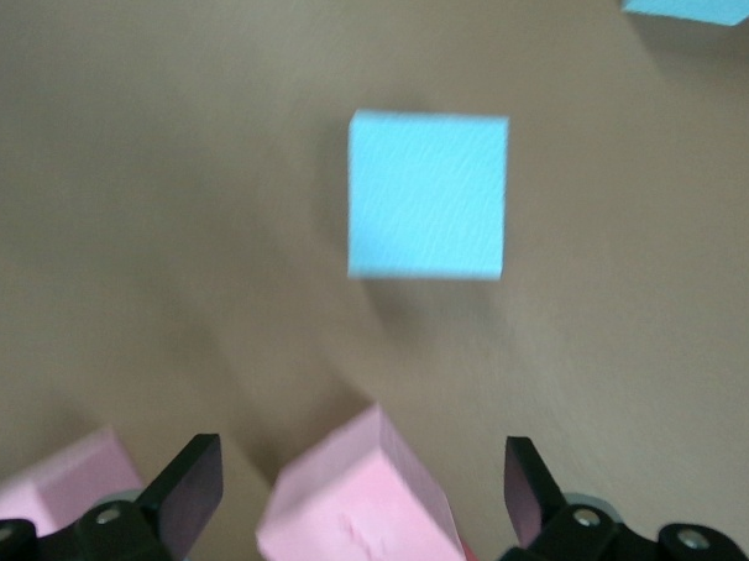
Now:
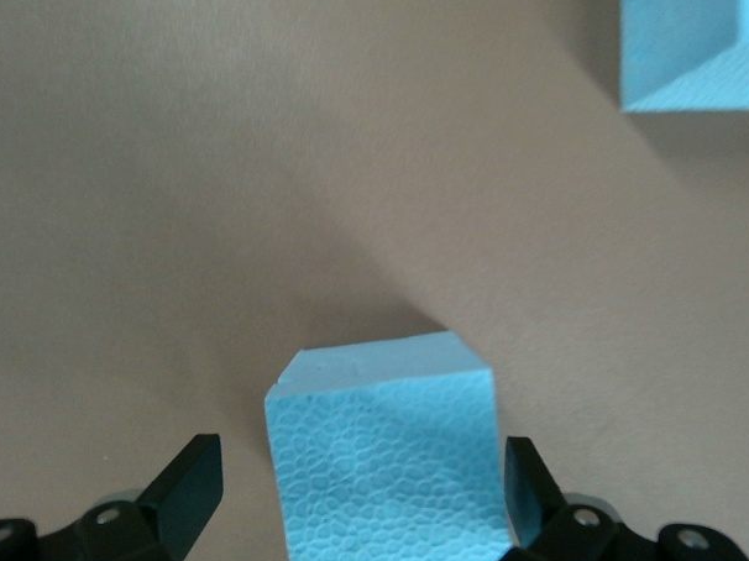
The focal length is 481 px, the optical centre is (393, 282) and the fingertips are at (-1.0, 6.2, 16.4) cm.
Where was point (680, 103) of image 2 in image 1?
[664, 7]
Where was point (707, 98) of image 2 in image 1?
[685, 5]
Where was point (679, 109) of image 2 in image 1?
[665, 14]
